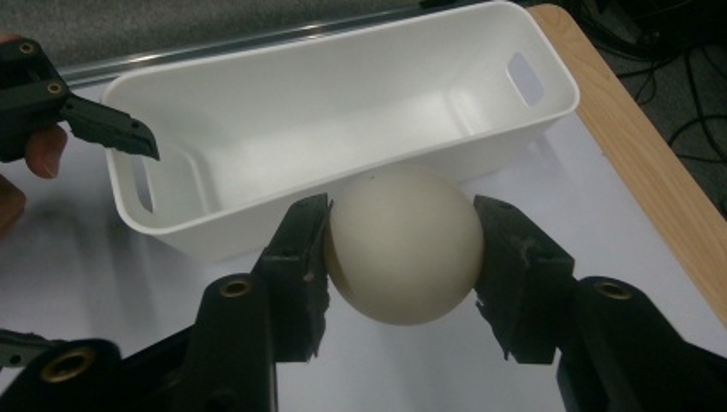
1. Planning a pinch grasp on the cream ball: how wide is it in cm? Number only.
3.6
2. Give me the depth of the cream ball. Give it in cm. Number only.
8.4
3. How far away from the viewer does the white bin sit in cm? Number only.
31.0
